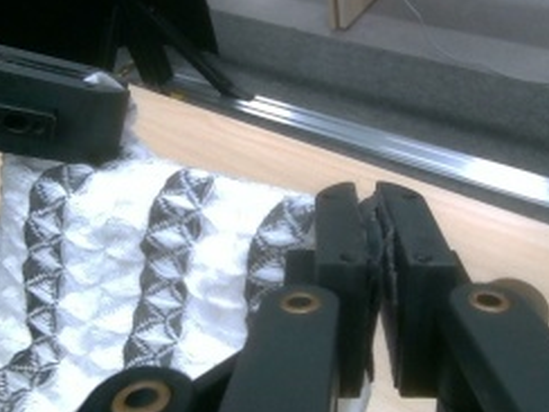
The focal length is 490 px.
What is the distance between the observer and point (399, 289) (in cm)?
7.9

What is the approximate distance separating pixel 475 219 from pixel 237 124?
0.257m

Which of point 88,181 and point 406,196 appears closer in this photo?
point 406,196

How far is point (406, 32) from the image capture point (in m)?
1.629

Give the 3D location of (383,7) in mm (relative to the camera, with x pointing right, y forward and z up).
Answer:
(404, 1748, 731)

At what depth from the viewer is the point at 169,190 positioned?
13.2 centimetres

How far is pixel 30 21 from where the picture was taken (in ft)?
4.088

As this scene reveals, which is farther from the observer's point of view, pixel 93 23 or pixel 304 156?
pixel 93 23

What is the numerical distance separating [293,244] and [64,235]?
0.075 metres

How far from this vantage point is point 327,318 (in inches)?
2.63

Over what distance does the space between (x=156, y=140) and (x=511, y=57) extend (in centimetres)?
133.0

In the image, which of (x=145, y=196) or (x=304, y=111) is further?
(x=304, y=111)

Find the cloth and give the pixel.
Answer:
[102, 266]

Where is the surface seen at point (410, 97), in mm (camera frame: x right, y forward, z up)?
(407, 1419, 323)

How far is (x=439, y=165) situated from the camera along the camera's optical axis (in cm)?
122.2

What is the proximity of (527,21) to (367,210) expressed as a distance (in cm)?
179.3

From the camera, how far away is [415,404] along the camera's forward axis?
1.009 ft

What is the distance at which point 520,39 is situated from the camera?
4.930ft
